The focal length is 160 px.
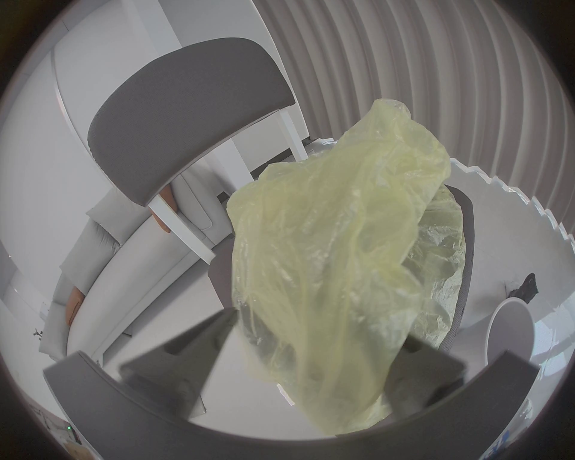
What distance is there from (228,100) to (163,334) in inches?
51.09

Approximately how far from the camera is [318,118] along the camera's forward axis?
155.4 centimetres

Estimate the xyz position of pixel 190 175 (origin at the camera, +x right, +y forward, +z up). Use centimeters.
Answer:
(-47.1, 64.9, 26.3)

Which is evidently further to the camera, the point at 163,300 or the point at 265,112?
the point at 163,300

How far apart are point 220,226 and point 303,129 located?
1607mm

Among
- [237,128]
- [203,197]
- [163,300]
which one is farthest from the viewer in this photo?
[163,300]

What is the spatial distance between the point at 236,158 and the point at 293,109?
1300 millimetres

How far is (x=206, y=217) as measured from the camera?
0.750 meters

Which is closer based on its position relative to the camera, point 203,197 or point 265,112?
point 265,112

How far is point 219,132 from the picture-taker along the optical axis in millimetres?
241

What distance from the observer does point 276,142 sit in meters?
1.558

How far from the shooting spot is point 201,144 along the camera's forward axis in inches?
9.31

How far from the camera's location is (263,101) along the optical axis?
0.844 ft

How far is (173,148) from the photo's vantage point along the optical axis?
0.750ft

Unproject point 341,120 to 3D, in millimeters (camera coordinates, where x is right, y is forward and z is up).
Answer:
(547, 1358, 1137)

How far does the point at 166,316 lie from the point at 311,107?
2.416m

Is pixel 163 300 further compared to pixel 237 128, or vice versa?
pixel 163 300

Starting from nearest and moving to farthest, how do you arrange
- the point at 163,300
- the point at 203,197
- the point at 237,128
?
the point at 237,128
the point at 203,197
the point at 163,300

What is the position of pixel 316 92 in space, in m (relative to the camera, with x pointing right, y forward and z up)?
(0.297, 1.287, 1.448)

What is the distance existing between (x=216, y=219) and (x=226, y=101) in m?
0.647

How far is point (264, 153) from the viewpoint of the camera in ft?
5.055

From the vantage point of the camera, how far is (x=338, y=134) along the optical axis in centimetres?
150.1

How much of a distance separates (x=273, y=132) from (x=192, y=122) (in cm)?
150.5
